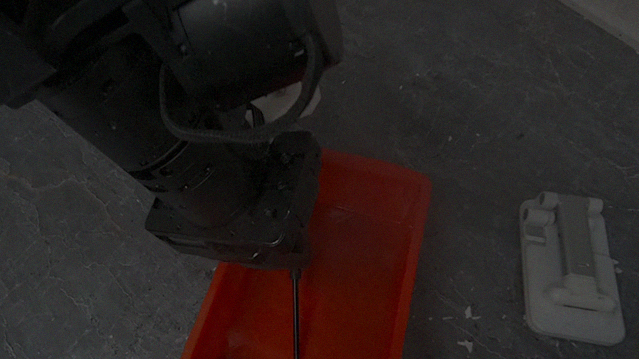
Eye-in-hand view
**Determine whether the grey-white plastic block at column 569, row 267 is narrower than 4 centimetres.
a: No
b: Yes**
a

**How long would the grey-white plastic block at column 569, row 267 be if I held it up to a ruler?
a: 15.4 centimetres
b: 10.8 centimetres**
b

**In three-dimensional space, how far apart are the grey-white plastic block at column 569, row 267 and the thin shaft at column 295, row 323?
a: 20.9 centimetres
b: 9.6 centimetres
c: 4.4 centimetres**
a

